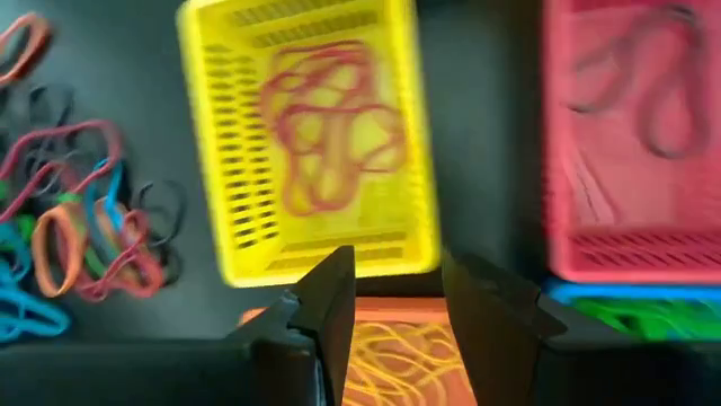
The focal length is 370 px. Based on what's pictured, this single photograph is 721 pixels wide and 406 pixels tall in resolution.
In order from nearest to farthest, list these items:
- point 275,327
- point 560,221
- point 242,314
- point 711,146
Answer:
point 275,327 < point 560,221 < point 711,146 < point 242,314

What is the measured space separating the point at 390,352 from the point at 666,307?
0.158 metres

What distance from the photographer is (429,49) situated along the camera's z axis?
0.224 m

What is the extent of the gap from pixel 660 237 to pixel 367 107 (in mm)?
178

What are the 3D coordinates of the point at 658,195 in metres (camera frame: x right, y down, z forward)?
(0.168, -0.004, 0.203)

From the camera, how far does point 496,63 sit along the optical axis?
21.7cm

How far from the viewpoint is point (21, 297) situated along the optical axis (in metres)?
0.290

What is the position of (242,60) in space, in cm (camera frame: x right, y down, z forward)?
(-7.2, -8.8, 22.5)

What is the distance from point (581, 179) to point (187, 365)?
230mm

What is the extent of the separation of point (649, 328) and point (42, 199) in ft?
1.386

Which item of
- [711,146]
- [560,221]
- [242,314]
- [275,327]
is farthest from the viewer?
[242,314]

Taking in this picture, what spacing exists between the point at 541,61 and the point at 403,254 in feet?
0.456

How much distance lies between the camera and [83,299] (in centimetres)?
28.9

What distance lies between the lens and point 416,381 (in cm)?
23.7

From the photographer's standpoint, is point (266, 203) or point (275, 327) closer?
point (275, 327)

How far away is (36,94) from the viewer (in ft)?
0.922

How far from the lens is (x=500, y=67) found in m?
0.217

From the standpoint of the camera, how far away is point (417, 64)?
0.226m

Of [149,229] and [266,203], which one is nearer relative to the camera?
[266,203]

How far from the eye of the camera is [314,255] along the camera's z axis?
0.215 m

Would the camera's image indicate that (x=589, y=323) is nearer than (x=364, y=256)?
Yes

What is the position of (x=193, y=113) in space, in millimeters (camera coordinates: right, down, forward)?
(-117, -63, 257)

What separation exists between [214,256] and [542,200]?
0.223 metres
